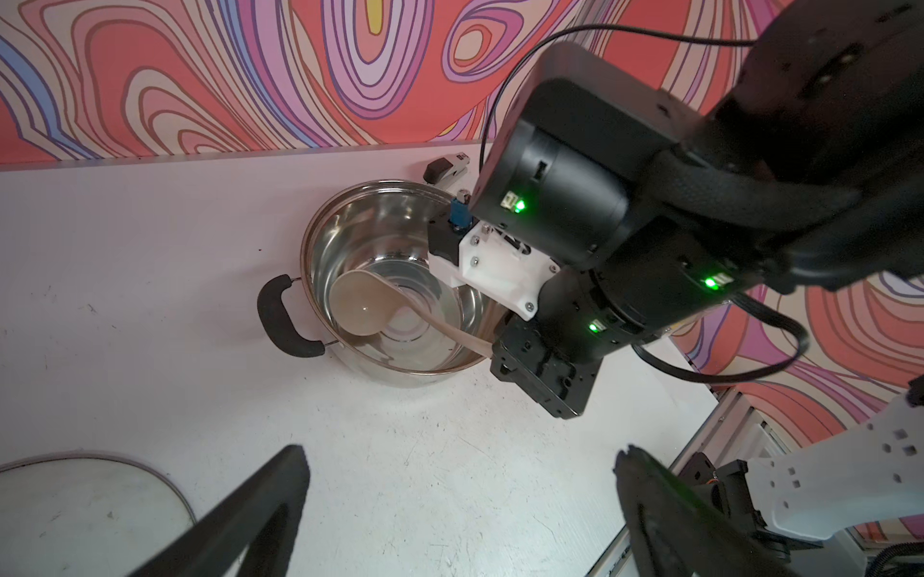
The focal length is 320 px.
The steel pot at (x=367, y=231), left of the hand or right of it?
Left.
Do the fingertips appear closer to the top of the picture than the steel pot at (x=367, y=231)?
No.
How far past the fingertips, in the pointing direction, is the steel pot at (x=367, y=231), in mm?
Around 366 mm.
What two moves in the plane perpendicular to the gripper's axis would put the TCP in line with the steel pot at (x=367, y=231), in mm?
Left by 133 mm; down by 53 mm.
